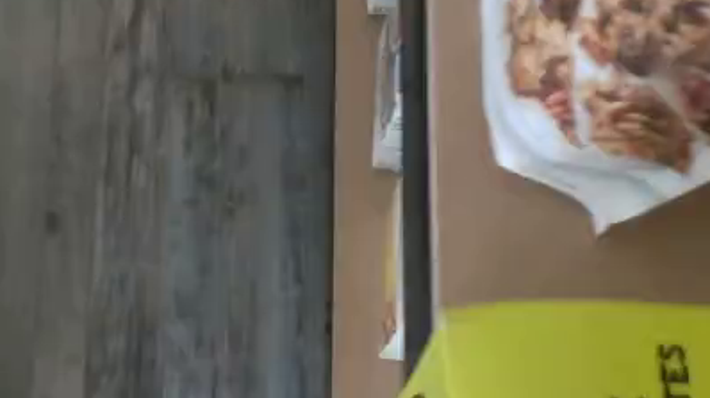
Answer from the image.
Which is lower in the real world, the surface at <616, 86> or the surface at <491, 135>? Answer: the surface at <491, 135>
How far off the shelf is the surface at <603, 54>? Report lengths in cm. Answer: 6.7 centimeters
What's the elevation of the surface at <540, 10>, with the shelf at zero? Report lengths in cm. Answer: 5.0 centimeters
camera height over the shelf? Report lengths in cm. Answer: 28.3 centimeters
